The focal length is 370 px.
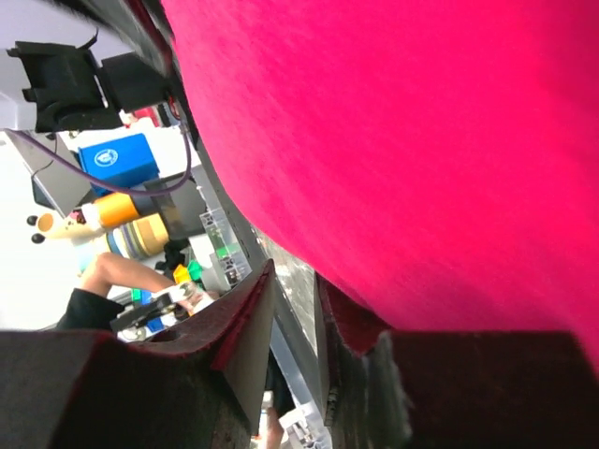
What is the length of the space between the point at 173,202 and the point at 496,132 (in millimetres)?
2703

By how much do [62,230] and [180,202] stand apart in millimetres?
861

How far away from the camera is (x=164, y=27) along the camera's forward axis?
16.1 cm

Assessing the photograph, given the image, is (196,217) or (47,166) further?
(196,217)

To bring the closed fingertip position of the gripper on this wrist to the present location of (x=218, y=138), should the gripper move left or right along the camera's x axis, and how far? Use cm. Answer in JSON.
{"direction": "left", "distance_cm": 3.1}

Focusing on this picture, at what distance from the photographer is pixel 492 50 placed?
48 millimetres

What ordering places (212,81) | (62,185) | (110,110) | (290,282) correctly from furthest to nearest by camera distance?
(62,185) > (110,110) > (290,282) > (212,81)

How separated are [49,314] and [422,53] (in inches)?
114.52

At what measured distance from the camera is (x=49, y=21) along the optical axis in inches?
23.54

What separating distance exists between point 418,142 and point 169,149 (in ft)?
9.60

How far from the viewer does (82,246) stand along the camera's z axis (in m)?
2.62

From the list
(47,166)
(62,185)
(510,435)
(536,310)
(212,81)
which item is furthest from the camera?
(62,185)

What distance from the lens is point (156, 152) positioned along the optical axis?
8.972ft

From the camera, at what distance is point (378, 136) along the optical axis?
0.08 meters

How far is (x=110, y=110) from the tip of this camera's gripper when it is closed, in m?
0.36

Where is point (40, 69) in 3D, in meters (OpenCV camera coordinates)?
(-0.268, -0.154, 0.366)

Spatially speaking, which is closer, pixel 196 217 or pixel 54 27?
pixel 54 27

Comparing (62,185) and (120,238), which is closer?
(62,185)

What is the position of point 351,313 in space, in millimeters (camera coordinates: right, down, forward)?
(11, 22, 90)

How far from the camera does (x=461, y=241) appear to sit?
6.9 centimetres

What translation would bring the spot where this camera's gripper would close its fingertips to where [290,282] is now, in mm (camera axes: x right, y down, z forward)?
(-6, 22, 104)

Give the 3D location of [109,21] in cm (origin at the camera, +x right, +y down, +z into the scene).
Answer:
(-8.3, -8.5, 15.4)

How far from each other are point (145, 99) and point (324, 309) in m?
0.41

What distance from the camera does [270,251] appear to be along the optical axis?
28.0 cm

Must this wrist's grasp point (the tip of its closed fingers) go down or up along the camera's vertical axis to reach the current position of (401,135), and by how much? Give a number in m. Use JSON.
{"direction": "up", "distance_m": 0.035}

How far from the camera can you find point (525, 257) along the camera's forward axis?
0.06 metres

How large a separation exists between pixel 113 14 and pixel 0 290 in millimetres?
2867
